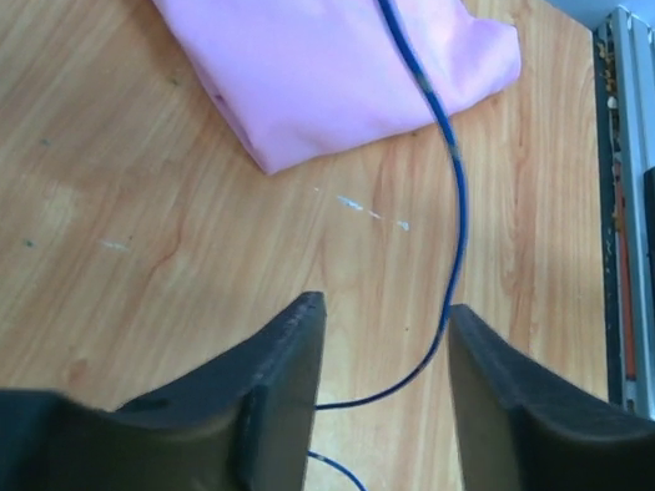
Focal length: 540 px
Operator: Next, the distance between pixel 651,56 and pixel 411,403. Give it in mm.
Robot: 468 mm
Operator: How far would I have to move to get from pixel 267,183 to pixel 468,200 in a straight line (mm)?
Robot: 123 mm
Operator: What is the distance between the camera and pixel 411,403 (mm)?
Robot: 248 mm
